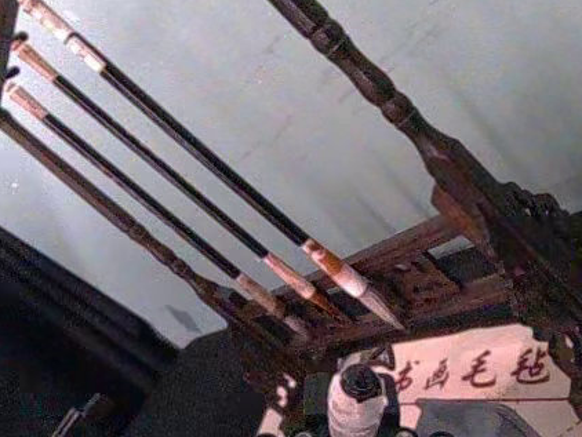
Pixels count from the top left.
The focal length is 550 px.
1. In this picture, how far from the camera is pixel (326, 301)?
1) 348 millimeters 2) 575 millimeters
1)
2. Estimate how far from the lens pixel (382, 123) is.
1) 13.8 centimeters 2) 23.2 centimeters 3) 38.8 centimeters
3)
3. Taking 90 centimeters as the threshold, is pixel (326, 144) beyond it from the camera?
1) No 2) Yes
1)
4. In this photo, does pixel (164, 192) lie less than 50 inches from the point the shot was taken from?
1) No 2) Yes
2)
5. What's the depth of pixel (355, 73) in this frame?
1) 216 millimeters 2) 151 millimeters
1)
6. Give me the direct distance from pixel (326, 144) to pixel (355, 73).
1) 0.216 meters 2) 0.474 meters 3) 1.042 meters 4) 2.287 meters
1)
